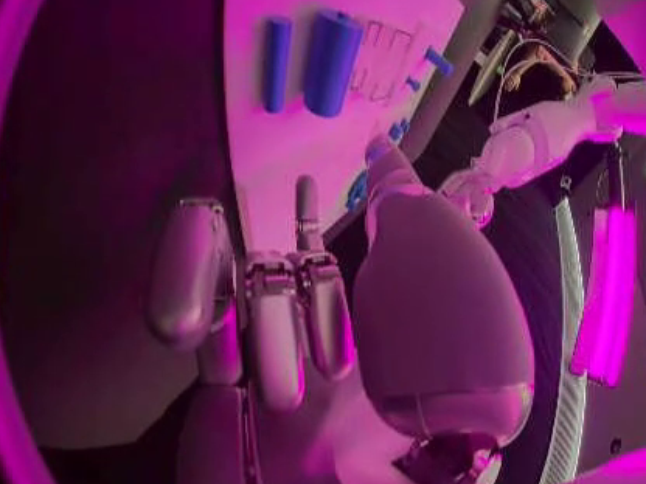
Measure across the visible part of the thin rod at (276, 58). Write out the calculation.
Actual span ~ 4.7 cm
Opposite edges: (274, 112), (279, 18)
Span in pixels = sqrt((279 - 274)**2 + (112 - 18)**2) = 94 px
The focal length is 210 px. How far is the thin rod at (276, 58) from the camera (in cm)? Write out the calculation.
Distance = focal length * actual span / span in pixels = 210 * 4.7 / 94 = 10.5 cm
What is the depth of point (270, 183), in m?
0.19
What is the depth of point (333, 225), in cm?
43.5
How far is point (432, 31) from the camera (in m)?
0.23
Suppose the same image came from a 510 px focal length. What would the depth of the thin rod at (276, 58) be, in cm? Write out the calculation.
Distance = focal length * actual span / span in pixels = 510 * 4.7 / 94 = 25.5 cm
